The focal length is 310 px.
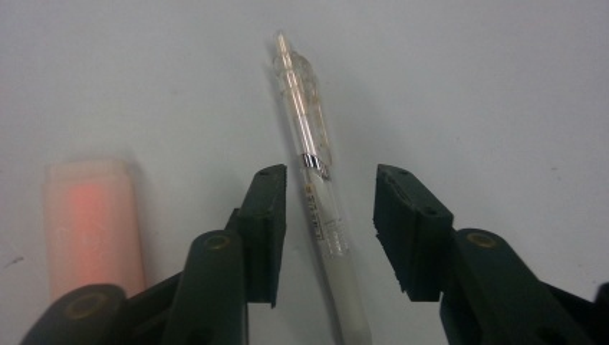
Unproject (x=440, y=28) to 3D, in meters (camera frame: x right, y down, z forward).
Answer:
(0.070, -0.074, 0.160)

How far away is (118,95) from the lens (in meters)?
0.124

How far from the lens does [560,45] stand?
17.7cm

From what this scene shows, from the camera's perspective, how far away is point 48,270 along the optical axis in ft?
0.361

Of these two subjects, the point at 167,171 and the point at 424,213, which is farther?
the point at 167,171

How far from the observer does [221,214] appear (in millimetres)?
127

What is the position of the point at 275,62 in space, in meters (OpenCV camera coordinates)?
(-0.013, -0.049, 0.139)

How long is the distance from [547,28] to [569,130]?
60 millimetres

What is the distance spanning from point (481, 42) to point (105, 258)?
0.198m

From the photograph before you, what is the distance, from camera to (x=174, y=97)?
12.8 cm

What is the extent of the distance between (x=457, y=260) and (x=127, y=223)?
104 millimetres

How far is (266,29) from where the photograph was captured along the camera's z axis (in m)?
0.140

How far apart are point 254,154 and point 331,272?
0.059 meters

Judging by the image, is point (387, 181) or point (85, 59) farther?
point (85, 59)

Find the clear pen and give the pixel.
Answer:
(316,209)

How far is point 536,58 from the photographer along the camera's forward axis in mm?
172

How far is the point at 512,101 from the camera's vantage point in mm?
165

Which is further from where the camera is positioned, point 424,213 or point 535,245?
point 535,245
